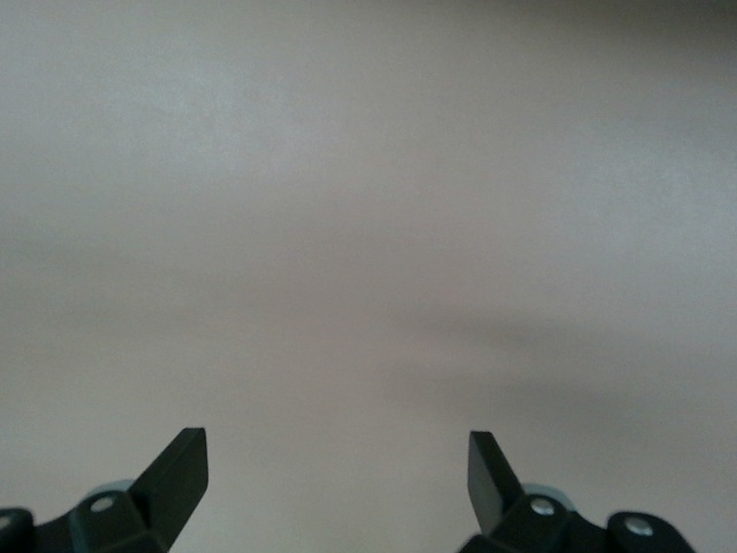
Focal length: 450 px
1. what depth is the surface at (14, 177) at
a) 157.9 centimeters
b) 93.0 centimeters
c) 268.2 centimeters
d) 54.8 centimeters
d
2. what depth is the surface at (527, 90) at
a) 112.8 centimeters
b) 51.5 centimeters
b
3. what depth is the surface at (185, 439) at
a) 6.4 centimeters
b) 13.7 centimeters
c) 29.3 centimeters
b
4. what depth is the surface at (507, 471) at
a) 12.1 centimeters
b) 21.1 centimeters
a
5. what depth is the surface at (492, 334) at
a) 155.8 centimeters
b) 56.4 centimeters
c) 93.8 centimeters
b
